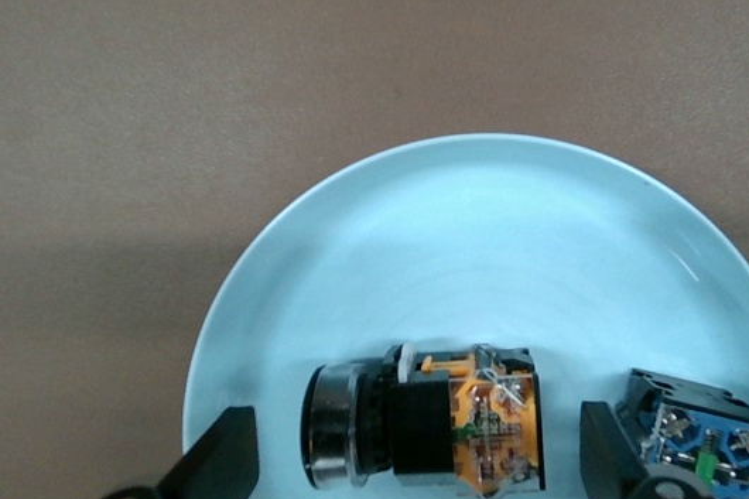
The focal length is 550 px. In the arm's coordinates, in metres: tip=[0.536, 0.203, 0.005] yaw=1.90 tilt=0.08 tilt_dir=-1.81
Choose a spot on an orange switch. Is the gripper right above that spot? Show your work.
Orange switch: pixel (424, 437)
Where the gripper would land: (422, 415)
Error right in the image ≈ 0.002 m
Error up in the image ≈ -0.001 m
Image right, in the arm's axes = (cos(yaw), sin(yaw)) = (cos(1.90), sin(1.90)) = (-0.323, 0.946)
Image up, in the arm's axes = (-sin(yaw), cos(yaw)) = (-0.946, -0.323)
Move = error right * image right + error up * image up = 0.002 * (-0.323, 0.946) + (-0.001) * (-0.946, -0.323) = (0.000, 0.002) m
Target = tip + move = (0.536, 0.203) + (0.000, 0.002) = (0.536, 0.205) m
Length of the move = sqrt(0.000^2 + 0.002^2) = 0.002 m
Lined up (within 0.02 m)? 0.002 < 0.02, so yes
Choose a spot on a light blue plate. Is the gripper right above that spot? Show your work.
Light blue plate: pixel (496, 231)
Where the gripper would land: (422, 415)
Error right in the image ≈ 0.023 m
Error up in the image ≈ 0.054 m
Image right, in the arm's axes = (cos(yaw), sin(yaw)) = (cos(1.90), sin(1.90)) = (-0.323, 0.946)
Image up, in the arm's axes = (-sin(yaw), cos(yaw)) = (-0.946, -0.323)
Move = error right * image right + error up * image up = 0.023 * (-0.323, 0.946) + 0.054 * (-0.946, -0.323) = (-0.059, 0.004) m
Target = tip + move = (0.536, 0.203) + (-0.059, 0.004) = (0.477, 0.207) m
Length of the move = sqrt((-0.059)^2 + 0.004^2) = 0.059 m
Lined up (within 0.02 m)? 0.059 >= 0.02, so no
